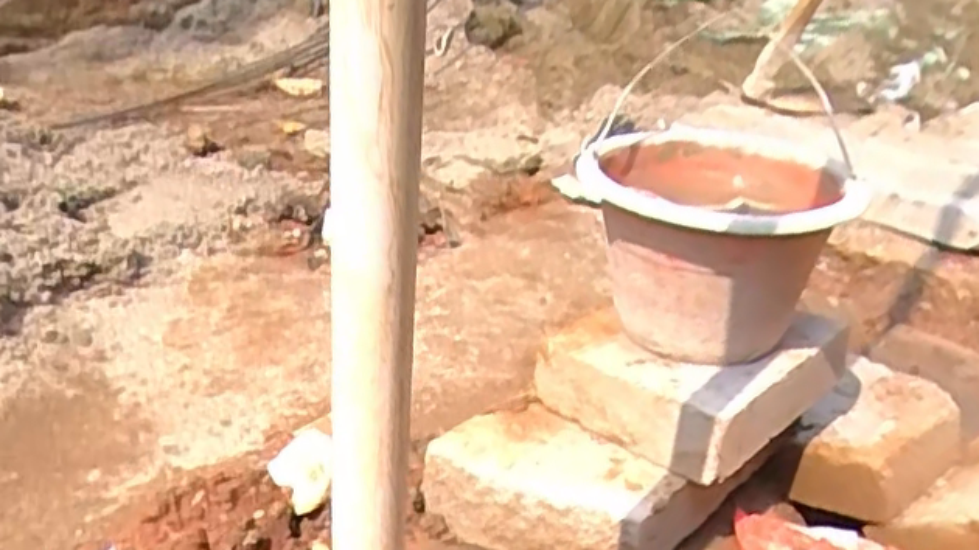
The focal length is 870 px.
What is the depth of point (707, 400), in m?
0.820
